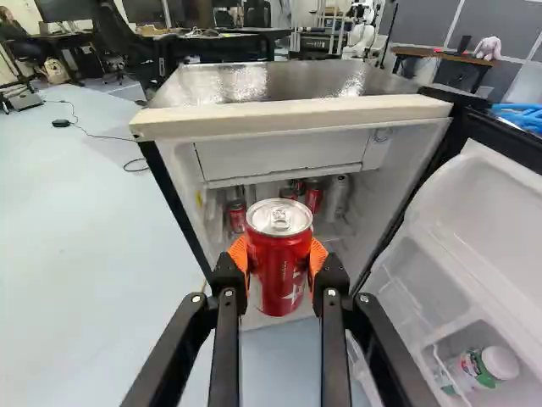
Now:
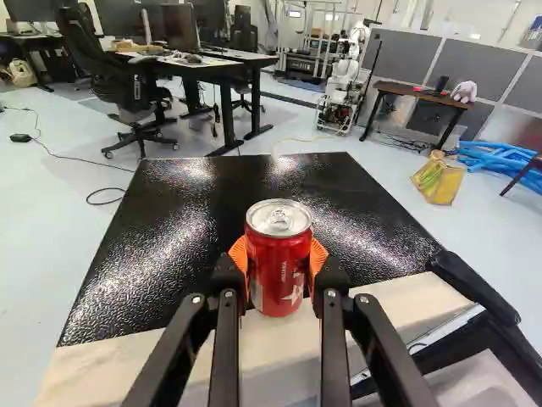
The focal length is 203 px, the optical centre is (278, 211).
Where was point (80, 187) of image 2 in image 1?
[117, 159]
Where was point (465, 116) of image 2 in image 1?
[490, 76]
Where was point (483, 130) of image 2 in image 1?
[511, 90]
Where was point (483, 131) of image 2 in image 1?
[511, 91]
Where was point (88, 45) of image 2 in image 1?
[117, 26]
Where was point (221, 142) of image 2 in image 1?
hidden
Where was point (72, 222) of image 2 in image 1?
[113, 185]
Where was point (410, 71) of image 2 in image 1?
[429, 34]
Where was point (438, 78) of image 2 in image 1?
[459, 38]
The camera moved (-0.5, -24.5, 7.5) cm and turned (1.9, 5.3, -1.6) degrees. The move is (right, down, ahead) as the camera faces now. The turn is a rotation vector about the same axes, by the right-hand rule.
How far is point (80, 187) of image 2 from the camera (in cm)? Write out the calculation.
Match in image 1: (117, 159)
Lens distortion: small
With the camera's turn undone = (117, 159) rotated by (-1.9, -5.3, 1.6) degrees = (87, 157)
Disparity in y = 157 − 187 = -30 px
Pixels from centre = 157 − 211 = -54 px
Depth = (focal length × move down − pixels from centre × move ahead) ÷ disparity = (203 × (-24.5) − (-54) × 7.5) ÷ (-30) = (-4973.5 − (-405)) ÷ (-30) = -4568.5 ÷ (-30) = 152.3 cm
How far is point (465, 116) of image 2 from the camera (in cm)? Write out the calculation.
Match in image 1: (490, 76)
Lens distortion: too large to triangulate
Estimated depth ≈ 247.4 cm
